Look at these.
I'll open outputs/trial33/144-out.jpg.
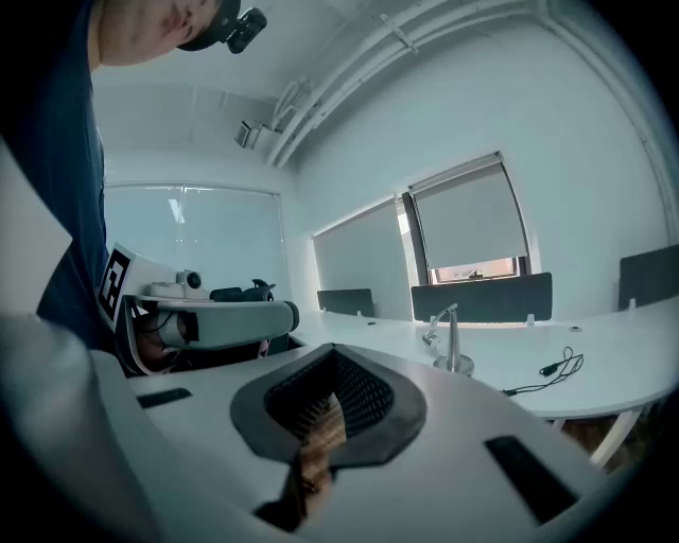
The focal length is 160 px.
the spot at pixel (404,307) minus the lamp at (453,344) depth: 0.79 meters
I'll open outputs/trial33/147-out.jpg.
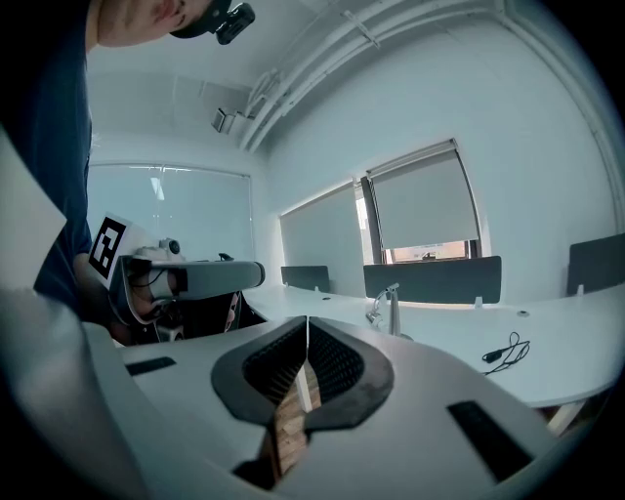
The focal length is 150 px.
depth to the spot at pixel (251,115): 1.51 meters
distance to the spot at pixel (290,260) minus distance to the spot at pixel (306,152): 0.48 meters
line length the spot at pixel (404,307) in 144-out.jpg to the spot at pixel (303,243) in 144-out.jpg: 1.46 meters
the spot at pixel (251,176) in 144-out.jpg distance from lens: 1.73 meters
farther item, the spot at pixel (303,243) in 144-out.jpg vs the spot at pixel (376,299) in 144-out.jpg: The spot at pixel (303,243) in 144-out.jpg
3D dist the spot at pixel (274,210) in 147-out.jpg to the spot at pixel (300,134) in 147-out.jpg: 1.03 meters
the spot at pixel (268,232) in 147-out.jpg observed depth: 2.02 meters
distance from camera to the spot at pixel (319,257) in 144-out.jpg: 2.06 meters
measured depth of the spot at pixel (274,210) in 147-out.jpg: 1.97 meters
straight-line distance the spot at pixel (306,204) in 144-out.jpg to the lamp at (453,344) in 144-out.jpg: 2.05 meters
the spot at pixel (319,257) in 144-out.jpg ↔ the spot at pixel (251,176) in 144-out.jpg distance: 1.36 meters
